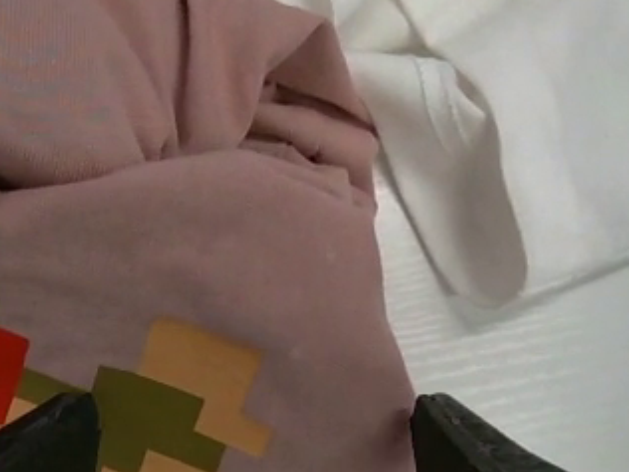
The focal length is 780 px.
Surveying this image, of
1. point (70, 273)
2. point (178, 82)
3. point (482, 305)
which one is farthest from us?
point (482, 305)

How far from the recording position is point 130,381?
0.15 m

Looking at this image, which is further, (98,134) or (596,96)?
(596,96)

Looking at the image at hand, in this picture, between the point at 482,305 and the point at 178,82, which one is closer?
the point at 178,82

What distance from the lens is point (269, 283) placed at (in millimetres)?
147

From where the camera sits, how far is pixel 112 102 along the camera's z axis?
15.1cm

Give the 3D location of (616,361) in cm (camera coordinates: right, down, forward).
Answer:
(9.2, 3.8, 23.8)

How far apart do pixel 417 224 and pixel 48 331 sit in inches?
4.65

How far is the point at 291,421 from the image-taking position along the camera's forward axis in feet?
0.50

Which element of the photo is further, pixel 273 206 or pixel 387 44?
pixel 387 44

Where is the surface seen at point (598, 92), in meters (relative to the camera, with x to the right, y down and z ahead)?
(0.081, -0.041, 0.233)

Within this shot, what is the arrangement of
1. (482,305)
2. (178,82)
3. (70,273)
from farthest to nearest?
(482,305) > (178,82) > (70,273)

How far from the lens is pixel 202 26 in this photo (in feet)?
0.56

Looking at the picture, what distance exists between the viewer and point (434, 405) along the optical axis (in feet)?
0.45

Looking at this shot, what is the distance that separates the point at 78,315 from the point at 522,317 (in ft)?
0.46

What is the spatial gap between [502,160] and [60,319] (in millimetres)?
122

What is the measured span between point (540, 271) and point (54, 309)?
0.428 feet

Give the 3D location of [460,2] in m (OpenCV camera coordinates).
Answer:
(0.042, -0.066, 0.233)

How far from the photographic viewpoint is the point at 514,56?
22.1cm

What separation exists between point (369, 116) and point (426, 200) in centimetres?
3.0

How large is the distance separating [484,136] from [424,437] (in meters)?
0.10

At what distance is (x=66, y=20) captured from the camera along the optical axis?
5.92 inches

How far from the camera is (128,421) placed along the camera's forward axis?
14.8cm
